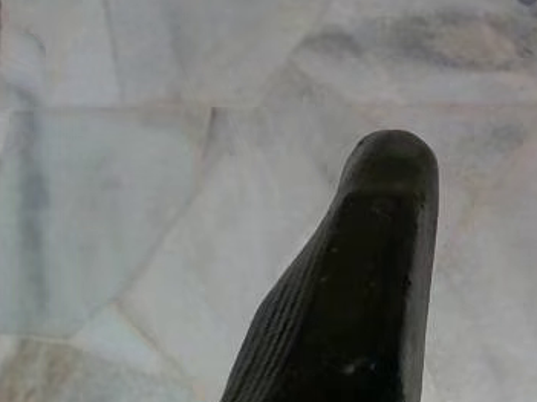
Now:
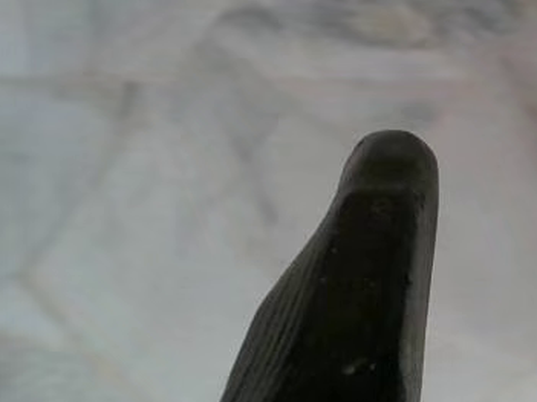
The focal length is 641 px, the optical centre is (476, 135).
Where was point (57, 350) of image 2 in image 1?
[154, 373]
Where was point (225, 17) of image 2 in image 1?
[307, 43]
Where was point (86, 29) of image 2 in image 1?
[170, 58]
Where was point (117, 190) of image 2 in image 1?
[206, 215]
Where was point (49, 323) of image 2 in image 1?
[145, 346]
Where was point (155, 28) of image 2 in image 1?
[238, 55]
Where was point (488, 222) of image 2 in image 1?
out of view
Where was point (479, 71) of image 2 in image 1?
out of view
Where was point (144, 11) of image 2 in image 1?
[226, 38]
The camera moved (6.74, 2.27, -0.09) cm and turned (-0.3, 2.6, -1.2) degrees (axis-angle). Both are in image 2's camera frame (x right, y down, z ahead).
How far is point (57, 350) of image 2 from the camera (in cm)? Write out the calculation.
Same point in image 1: (154, 373)
Lens distortion: small
Without the rotation = (154, 373) rotated by (0.3, -2.6, 1.2) degrees = (112, 368)
Parallax in x = 112 - 57 = 55 px
Pixels from centre = 112 - 476 = -364 px
Depth = (focal length * move right - pixels from centre * move ahead) / parallax = (641 * 6.74 - (-364) * (-0.09)) / 55 = (4320.34 - 32.76) / 55 = 4287.58 / 55 = 78.0 cm
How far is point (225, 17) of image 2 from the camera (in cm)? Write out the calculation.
Same point in image 1: (307, 43)
Lens distortion: small
Without the rotation = (307, 43) rotated by (0.3, -2.6, 1.2) degrees = (277, 34)
Parallax in x = 277 - 225 = 52 px
Pixels from centre = 277 - 476 = -199 px
Depth = (focal length * move right - pixels from centre * move ahead) / parallax = (641 * 6.74 - (-199) * (-0.09)) / 52 = (4320.34 - 17.91) / 52 = 4302.43 / 52 = 82.7 cm
